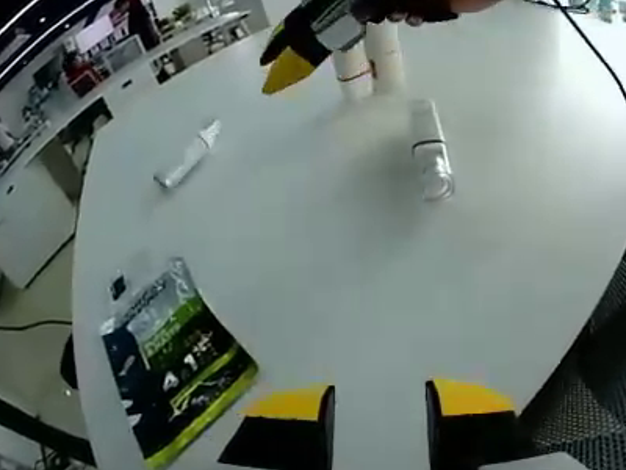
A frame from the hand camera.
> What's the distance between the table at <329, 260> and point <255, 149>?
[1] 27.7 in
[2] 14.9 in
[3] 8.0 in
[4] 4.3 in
3
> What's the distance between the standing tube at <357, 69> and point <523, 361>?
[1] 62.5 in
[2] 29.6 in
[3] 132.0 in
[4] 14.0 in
4
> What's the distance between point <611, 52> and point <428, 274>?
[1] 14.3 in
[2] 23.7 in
2
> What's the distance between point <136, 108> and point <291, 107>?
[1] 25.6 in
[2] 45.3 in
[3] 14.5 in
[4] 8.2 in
1
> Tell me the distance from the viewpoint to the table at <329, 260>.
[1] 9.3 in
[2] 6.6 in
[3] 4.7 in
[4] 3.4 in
1
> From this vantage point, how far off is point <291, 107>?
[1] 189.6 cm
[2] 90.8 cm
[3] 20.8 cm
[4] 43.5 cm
4
